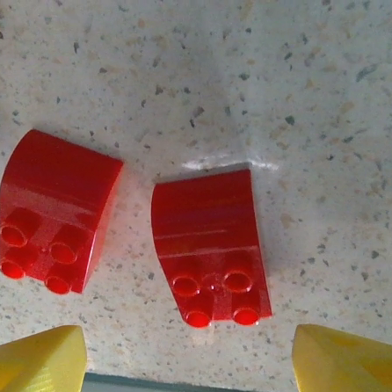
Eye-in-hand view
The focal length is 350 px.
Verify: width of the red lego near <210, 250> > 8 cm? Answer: No.
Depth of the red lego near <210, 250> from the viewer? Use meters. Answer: 0.102 m.
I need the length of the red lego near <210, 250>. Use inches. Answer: 2.0 in.
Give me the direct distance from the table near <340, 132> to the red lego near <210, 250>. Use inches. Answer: 2.0 in.
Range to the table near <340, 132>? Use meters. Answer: 0.096 m.
